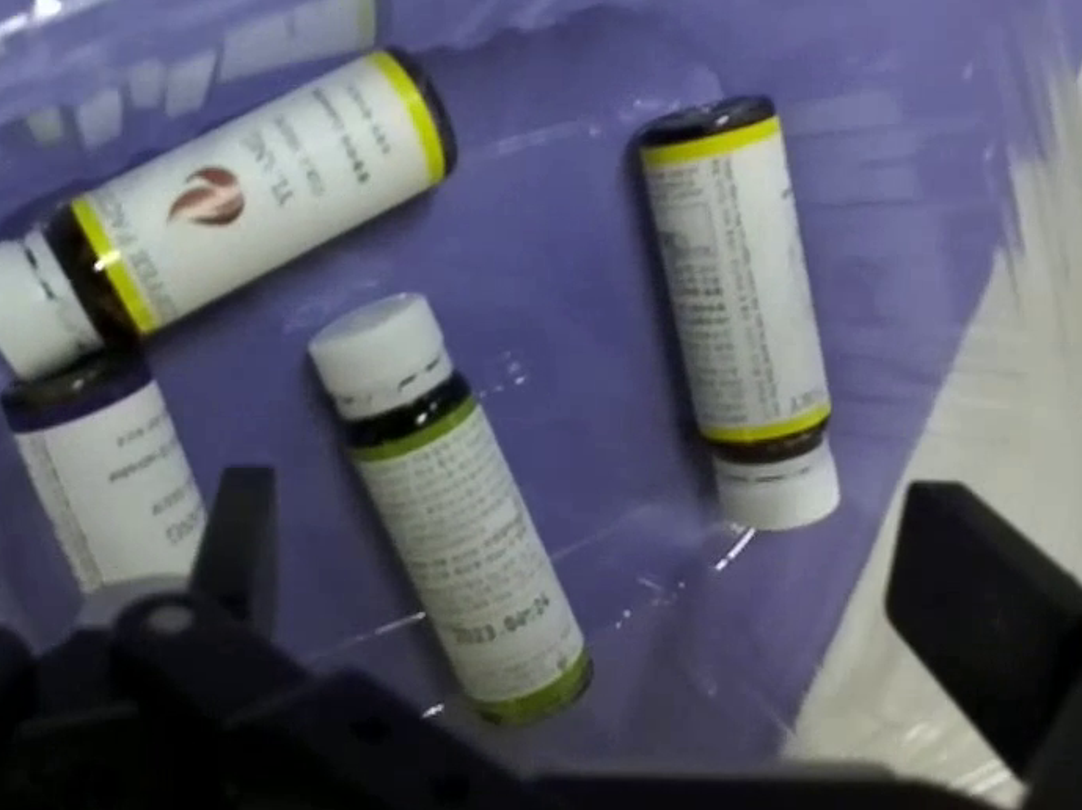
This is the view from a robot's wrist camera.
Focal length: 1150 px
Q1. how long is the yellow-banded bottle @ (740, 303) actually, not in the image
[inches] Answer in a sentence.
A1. The overall length of the yellow-banded bottle @ (740, 303) works out to 3.2 in.

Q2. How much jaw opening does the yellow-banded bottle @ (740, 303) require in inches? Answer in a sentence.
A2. The yellow-banded bottle @ (740, 303) measures 1.0 in across.

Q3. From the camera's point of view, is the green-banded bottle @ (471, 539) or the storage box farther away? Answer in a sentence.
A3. Depth comparison of the storage box and the green-banded bottle @ (471, 539): the farther is the storage box.

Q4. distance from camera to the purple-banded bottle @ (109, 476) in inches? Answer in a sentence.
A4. From the lens, the purple-banded bottle @ (109, 476) is about 7.1 in away.

